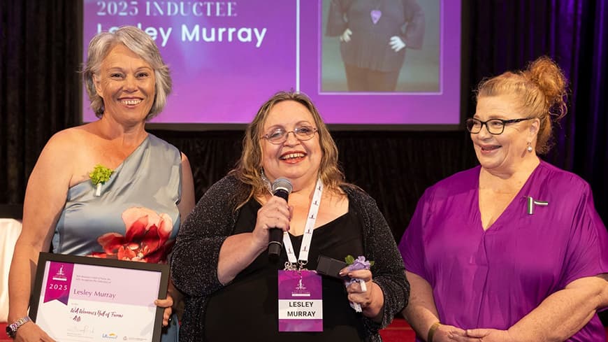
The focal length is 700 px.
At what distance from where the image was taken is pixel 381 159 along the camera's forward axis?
6.38 metres

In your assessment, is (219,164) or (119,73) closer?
(119,73)

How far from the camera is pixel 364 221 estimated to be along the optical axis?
2441 millimetres

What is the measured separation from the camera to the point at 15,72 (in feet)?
20.2

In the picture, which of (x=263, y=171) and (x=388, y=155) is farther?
(x=388, y=155)

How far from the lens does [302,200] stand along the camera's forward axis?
245 centimetres

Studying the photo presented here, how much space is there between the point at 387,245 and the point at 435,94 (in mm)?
3925

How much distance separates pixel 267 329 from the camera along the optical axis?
7.46 ft

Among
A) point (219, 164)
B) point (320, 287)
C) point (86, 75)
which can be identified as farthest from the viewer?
point (219, 164)

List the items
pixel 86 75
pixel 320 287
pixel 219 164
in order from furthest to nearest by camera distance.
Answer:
pixel 219 164, pixel 86 75, pixel 320 287

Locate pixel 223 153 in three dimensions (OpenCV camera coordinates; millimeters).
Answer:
(-727, -157, 6277)

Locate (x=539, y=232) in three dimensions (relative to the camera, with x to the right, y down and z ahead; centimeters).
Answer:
(85, 22, 251)

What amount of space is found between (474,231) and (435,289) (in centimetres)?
27

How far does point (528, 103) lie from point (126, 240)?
5.16ft

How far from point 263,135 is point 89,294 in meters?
0.81

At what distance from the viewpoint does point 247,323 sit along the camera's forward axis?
2287 millimetres

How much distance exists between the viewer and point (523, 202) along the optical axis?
8.45 ft

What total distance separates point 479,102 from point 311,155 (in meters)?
0.72

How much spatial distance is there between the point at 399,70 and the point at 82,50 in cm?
278

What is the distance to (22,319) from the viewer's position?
93.4 inches

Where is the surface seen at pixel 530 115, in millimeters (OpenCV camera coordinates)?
(839, -207, 2580)

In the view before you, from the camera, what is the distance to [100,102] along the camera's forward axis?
9.03 ft

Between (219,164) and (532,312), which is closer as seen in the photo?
(532,312)
